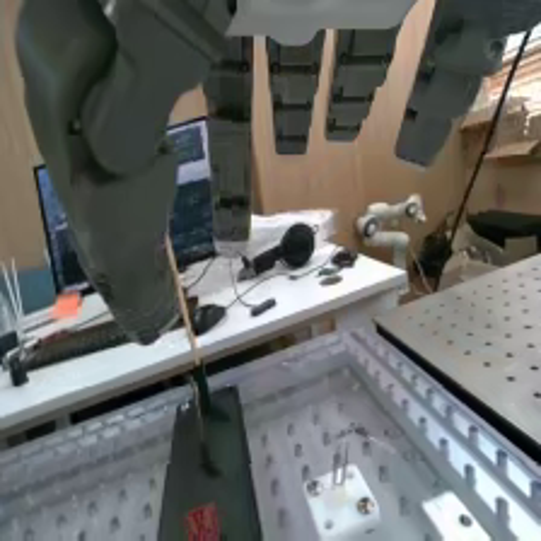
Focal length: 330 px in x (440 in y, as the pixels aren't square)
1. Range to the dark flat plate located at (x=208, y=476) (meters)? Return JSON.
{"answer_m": 0.259}
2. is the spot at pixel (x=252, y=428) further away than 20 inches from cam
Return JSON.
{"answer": false}
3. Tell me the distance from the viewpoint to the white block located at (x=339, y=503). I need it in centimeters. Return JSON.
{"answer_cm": 21.2}
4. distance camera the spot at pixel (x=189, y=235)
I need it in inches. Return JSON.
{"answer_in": 39.6}
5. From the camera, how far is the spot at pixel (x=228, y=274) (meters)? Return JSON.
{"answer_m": 1.175}
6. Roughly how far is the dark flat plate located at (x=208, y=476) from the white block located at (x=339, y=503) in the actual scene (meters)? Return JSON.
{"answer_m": 0.105}
